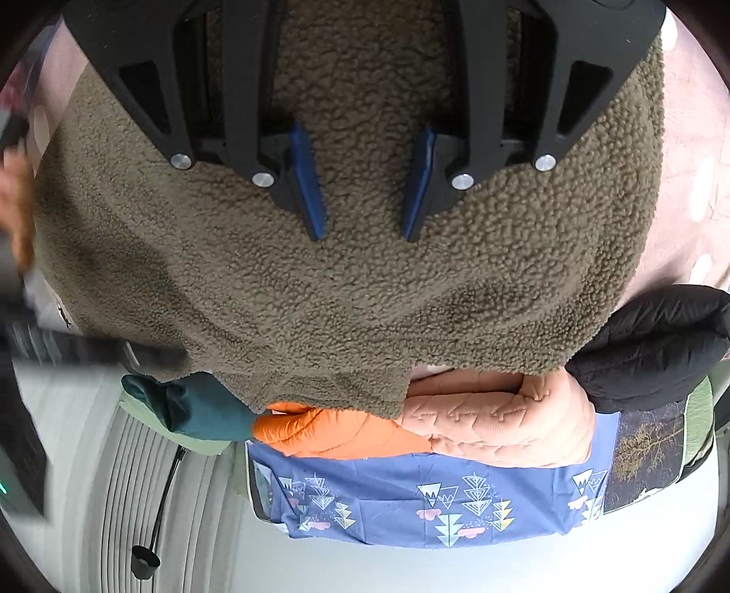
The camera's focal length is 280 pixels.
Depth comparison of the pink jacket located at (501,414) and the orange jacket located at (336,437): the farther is the orange jacket.
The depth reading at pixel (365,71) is 6.7 centimeters.
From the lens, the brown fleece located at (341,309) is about 15.5 centimeters away.
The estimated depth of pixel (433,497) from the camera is 78.9 centimeters.
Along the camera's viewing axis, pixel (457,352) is 16.7 centimeters out.
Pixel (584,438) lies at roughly 25.7 centimeters from the camera.
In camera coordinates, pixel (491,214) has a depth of 9.9 centimeters.
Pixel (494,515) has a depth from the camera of 69.3 centimeters.
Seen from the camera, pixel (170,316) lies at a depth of 15.5 centimeters.
